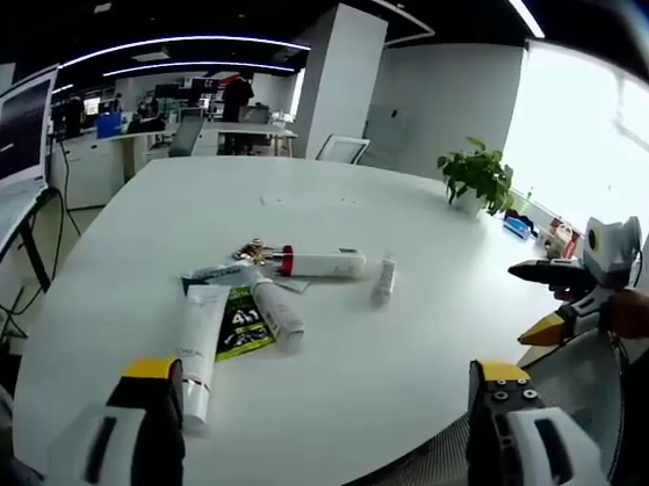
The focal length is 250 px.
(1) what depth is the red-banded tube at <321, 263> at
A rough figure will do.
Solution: Maybe 37 centimeters.
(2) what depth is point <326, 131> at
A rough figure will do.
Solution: Maybe 284 centimeters.
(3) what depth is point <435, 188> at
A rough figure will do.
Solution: Maybe 127 centimeters.
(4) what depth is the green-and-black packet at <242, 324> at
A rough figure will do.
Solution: Maybe 27 centimeters.
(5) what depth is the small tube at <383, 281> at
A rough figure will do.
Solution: Maybe 36 centimeters.
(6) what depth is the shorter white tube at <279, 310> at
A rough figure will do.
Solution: Maybe 27 centimeters.
